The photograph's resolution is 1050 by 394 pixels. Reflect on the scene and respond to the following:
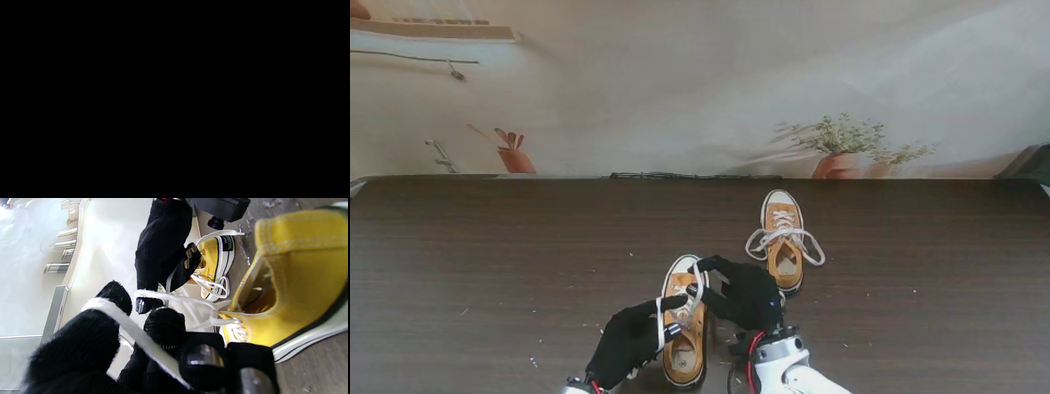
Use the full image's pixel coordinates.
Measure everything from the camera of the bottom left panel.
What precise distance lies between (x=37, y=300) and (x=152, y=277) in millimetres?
558

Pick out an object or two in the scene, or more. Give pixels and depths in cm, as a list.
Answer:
- white shoelace [136, 334]: 6.9 cm

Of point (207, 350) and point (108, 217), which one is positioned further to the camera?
point (108, 217)

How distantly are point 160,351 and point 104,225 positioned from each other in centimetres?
70.2

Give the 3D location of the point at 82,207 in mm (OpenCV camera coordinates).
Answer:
(-381, -425, 653)

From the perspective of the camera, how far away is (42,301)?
0.513m

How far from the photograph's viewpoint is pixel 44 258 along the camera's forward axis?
569mm

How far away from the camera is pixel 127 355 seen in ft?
1.457

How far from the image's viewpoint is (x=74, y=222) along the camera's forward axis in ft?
2.053

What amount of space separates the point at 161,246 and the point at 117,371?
40.1 centimetres

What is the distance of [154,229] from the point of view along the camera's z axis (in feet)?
0.521

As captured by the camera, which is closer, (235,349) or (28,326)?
(235,349)

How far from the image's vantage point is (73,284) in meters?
0.531

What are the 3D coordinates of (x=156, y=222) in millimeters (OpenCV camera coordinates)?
(-13, -87, 158)

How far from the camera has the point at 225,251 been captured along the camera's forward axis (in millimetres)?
279

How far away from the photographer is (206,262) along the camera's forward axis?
328 millimetres

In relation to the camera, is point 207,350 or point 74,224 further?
point 74,224

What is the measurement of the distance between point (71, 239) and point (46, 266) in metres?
0.143
